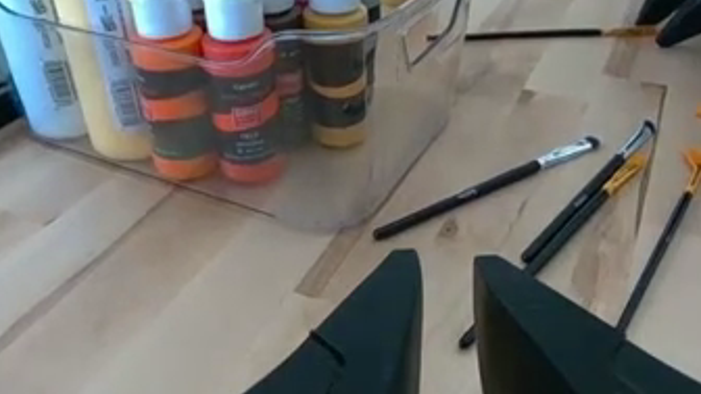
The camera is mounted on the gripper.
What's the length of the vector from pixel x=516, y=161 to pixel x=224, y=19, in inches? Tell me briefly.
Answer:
It's about 7.0 in.
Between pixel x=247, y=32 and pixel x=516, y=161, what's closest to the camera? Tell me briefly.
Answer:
Looks like pixel x=247, y=32.
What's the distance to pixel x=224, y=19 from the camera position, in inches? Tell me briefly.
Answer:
Its depth is about 12.3 in.
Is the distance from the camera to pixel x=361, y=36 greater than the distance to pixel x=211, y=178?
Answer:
no
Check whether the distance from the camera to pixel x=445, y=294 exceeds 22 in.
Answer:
no
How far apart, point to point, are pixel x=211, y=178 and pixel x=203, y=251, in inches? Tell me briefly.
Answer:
Looks like 2.5 in.
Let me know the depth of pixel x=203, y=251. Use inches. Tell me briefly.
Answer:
That's 12.5 in.
